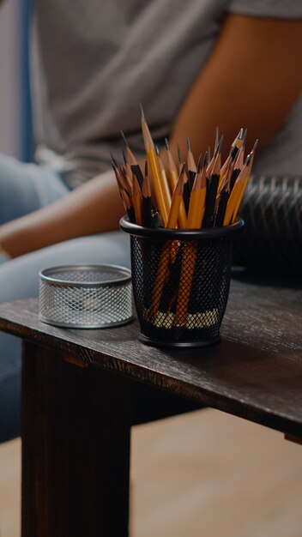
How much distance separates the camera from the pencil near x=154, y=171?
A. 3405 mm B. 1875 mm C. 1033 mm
C

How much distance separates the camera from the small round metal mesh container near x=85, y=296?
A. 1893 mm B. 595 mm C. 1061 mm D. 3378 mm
C

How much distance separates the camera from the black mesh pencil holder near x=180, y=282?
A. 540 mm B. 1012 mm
B

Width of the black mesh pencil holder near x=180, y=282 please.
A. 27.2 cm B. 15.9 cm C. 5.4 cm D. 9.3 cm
D

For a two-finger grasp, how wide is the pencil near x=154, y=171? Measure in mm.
7 mm

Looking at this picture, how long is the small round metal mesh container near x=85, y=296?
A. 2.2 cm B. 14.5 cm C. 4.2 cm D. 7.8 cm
D

